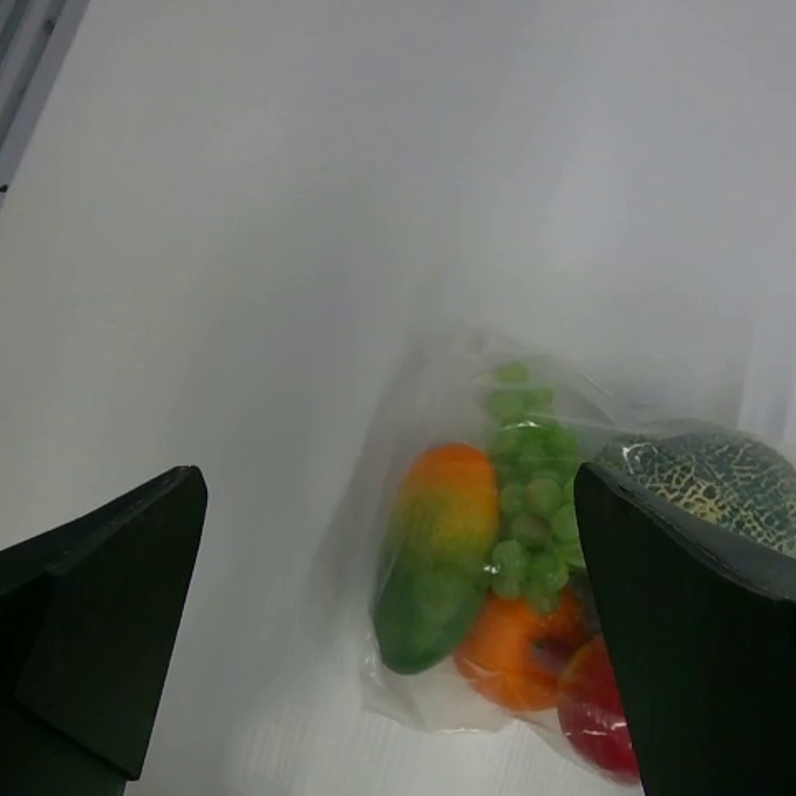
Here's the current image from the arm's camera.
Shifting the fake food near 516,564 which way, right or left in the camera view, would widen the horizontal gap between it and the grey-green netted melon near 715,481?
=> left
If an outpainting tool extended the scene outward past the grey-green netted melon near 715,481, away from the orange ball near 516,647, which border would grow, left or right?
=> right
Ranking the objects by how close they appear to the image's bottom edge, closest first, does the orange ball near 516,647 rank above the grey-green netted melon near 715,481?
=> yes
